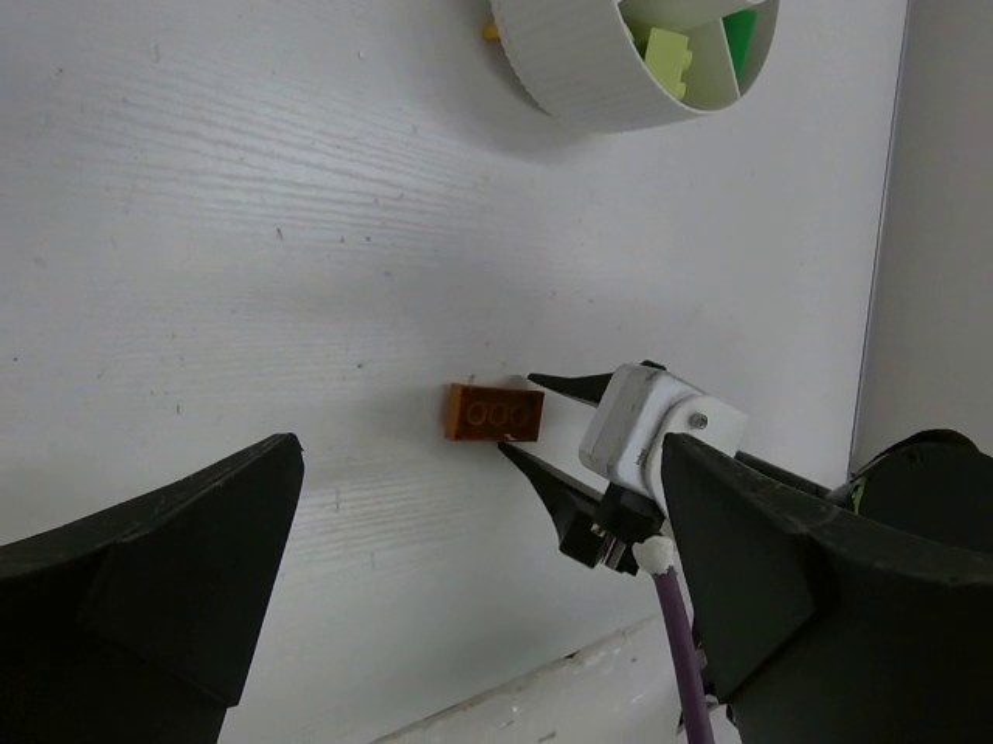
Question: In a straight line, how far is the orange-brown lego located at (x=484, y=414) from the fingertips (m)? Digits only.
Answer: 0.198

